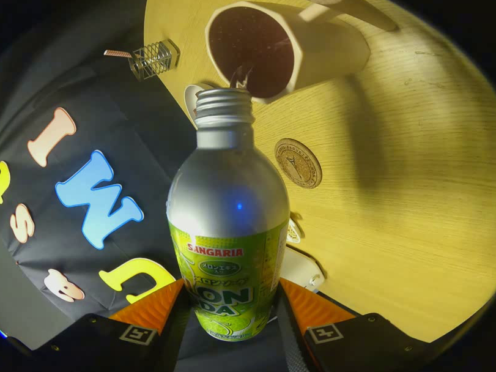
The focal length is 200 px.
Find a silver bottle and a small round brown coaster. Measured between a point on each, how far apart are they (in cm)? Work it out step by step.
Silver bottle: pixel (227, 207), depth ≈ 8.0 cm
Small round brown coaster: pixel (298, 163), depth ≈ 31.7 cm
Offset in the image plane ≈ 13.5 cm
Depth offset = 31.7 - 8.0 = 23.7 cm
Distance = √(offset in the image plane² + depth offset²) = √(13.5² + 23.7²) = 27.3 cm
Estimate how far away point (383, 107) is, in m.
0.133
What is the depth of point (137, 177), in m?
0.674
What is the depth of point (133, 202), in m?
0.682
